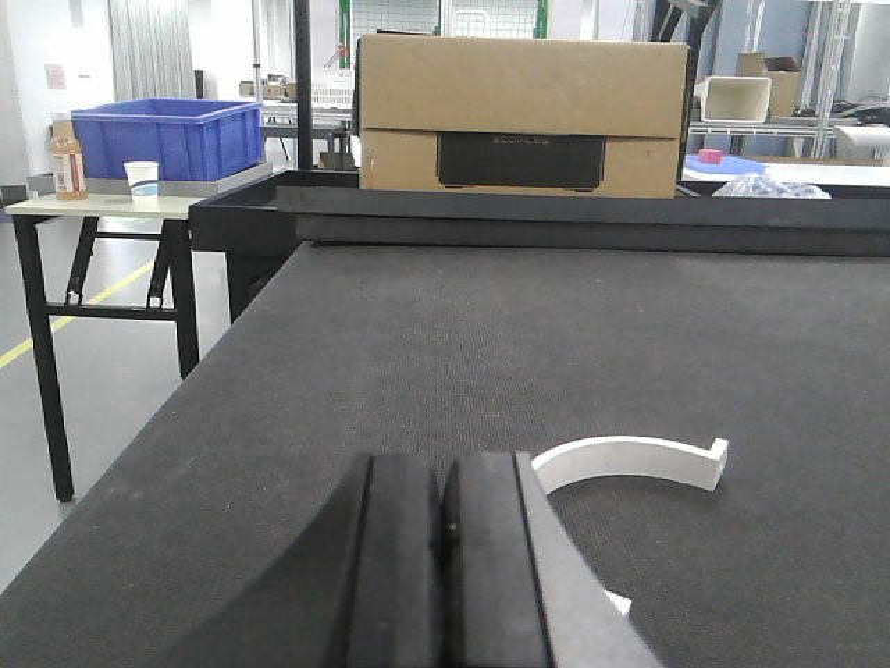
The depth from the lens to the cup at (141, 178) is 1.43 metres.
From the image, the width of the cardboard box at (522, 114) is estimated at 0.21 metres.
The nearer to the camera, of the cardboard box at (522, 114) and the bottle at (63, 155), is the cardboard box.
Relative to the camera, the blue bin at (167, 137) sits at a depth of 1.50 metres.
